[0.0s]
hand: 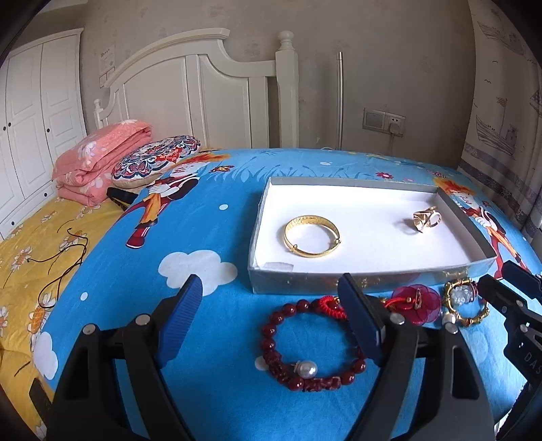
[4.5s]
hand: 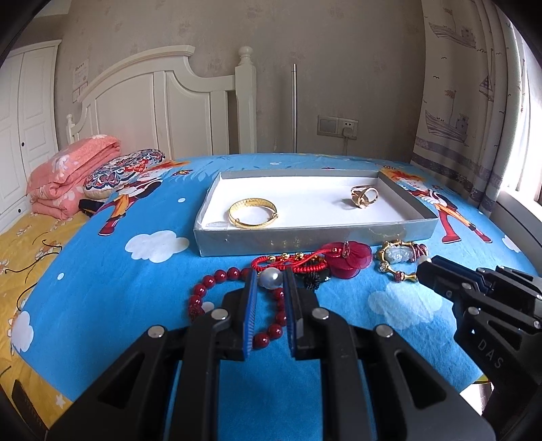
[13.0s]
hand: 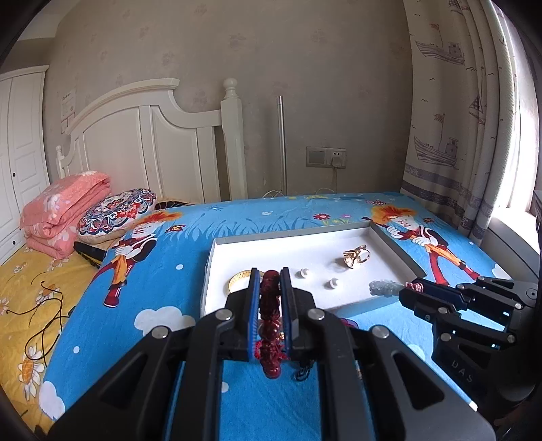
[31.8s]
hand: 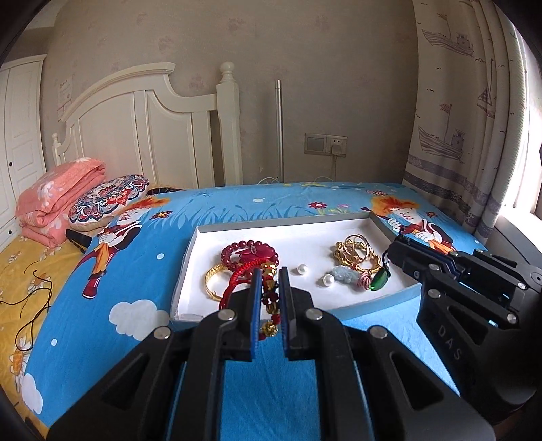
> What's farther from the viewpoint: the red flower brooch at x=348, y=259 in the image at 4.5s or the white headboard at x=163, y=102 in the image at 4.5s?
the white headboard
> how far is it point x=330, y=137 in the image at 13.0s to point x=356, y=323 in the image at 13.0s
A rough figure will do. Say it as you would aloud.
seventy-eight centimetres
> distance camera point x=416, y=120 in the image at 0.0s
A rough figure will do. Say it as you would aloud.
sixty-one centimetres
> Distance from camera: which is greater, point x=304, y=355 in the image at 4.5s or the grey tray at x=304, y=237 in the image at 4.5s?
the grey tray at x=304, y=237 in the image at 4.5s
